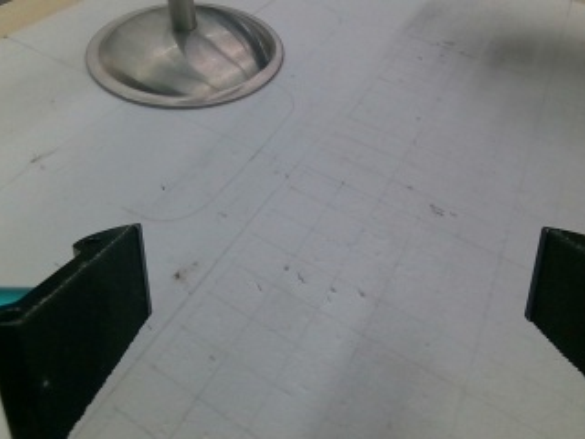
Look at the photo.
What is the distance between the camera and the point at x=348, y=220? about 22 cm
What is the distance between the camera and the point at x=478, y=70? about 33 cm
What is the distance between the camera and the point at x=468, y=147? about 27 cm
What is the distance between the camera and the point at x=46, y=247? about 20 cm
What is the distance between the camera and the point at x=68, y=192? about 22 cm
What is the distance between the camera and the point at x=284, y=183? about 23 cm
